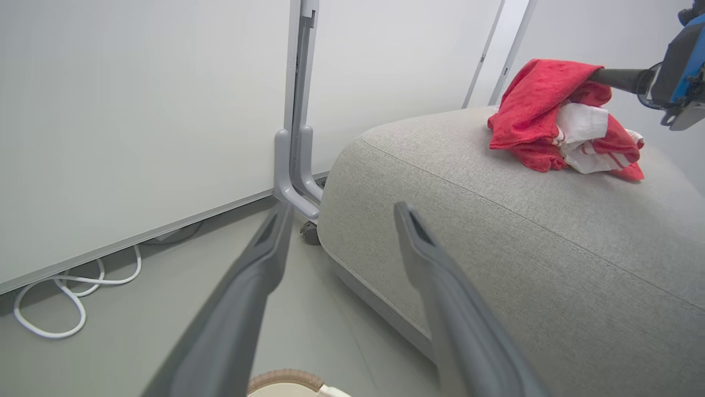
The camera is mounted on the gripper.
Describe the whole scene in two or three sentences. A light grey upholstered seat stands on a grey floor beside white panels, with a crumpled red and white cloth on top that a dark tool or arm with a blue part is touching. Two grey gripper fingers reach in from the bottom, and a looped white cord lies on the floor at the left. Part of a round, cream-coloured object with a brown rim shows at the bottom edge.
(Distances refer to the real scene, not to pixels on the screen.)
What distance is there between the spot at pixel x=391, y=84 and the spot at pixel x=565, y=250? The segment joining the spot at pixel x=391, y=84 and the spot at pixel x=565, y=250 has a length of 0.763 meters.
Please compute the straight-line distance between the spot at pixel x=183, y=118 and the seat at x=551, y=248. The spot at pixel x=183, y=118 and the seat at x=551, y=248 are 0.576 meters apart.
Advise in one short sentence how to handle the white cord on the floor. Lift it gently and coil it loosely, without yanking it or bending it sharply.
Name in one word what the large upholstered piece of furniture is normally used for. Sitting
From where the camera stands, is the seat at x=551, y=248 or the spot at pixel x=310, y=347 closer? When the seat at x=551, y=248 and the spot at pixel x=310, y=347 are compared by distance to the camera, the closer is the seat at x=551, y=248.
From this vantage point, how far off is the spot at pixel x=183, y=118? From the viewpoint of this photo, the spot at pixel x=183, y=118 is 0.475 meters away.
